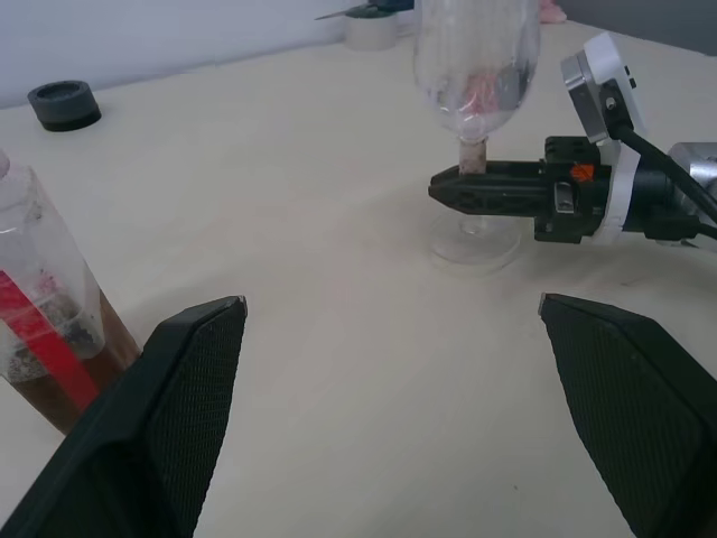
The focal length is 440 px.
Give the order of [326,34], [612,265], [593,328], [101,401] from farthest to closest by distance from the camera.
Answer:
[326,34]
[612,265]
[593,328]
[101,401]

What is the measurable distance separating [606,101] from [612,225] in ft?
0.221

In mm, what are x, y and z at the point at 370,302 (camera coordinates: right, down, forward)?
(7, 20, 287)

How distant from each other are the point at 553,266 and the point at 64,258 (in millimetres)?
284

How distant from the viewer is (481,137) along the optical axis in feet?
0.791

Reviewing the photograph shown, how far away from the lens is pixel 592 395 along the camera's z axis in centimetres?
8.2

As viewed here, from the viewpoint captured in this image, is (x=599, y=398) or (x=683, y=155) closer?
(x=599, y=398)

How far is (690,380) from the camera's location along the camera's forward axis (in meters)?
0.064

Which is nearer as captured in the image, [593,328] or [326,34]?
[593,328]

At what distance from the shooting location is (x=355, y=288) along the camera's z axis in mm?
296

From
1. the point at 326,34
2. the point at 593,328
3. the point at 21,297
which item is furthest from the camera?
the point at 326,34

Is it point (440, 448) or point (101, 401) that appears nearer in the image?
point (101, 401)

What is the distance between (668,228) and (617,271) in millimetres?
69

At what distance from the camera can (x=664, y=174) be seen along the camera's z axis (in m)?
0.213

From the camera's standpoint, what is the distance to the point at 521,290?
0.288m

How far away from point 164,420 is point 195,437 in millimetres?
11

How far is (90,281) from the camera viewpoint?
212mm

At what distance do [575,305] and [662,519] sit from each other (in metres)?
0.040

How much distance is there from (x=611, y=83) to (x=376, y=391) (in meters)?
0.189

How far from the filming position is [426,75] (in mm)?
229

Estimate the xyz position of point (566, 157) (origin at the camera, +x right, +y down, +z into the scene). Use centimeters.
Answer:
(12.1, -6.7, 25.6)

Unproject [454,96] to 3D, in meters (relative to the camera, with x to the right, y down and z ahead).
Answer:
(0.049, -0.090, 0.227)

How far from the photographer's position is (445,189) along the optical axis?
274 millimetres
